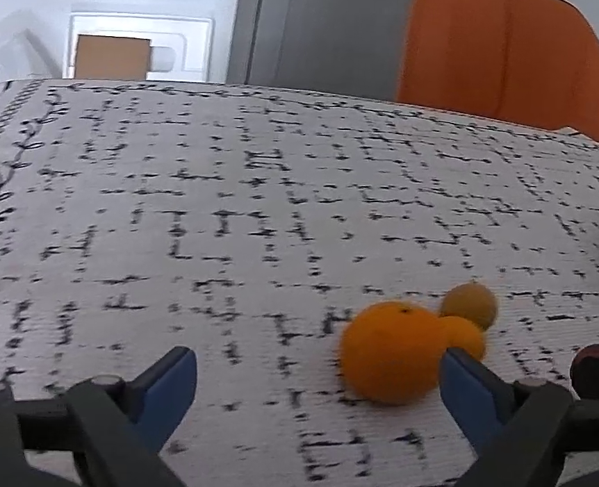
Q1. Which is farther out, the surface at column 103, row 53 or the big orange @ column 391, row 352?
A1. surface at column 103, row 53

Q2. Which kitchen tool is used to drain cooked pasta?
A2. A colander

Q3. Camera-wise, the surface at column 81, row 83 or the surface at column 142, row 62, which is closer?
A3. surface at column 81, row 83

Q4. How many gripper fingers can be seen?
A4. Two

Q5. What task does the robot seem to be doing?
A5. Probably picking up fruit-like objects

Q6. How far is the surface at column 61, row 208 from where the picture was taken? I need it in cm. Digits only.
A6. 25.9

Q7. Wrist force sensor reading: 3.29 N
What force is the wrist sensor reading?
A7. 3.29 N

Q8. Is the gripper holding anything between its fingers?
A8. No, it looks open and empty

